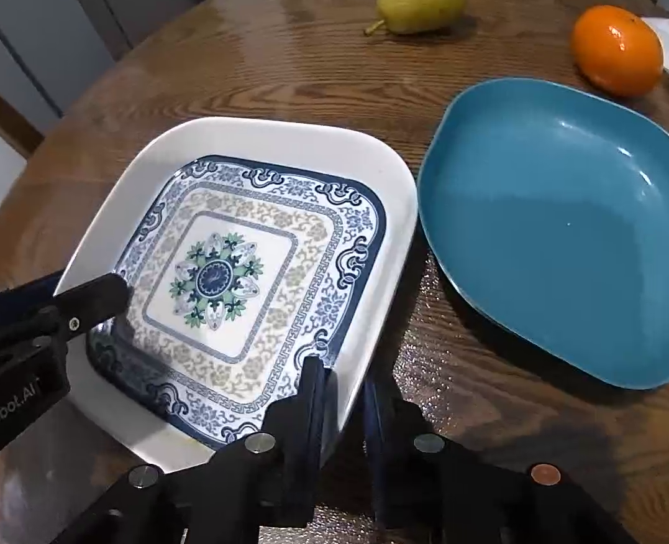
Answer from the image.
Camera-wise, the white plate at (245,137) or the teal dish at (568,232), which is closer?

teal dish

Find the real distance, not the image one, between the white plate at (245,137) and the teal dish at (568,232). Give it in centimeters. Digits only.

15.3

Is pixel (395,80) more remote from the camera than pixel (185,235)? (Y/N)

Y

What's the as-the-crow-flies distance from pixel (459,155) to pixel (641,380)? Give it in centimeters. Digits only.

11.2

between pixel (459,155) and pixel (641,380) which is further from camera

pixel (459,155)

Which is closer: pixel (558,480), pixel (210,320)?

pixel (558,480)

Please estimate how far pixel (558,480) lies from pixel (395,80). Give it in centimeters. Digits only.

20.6

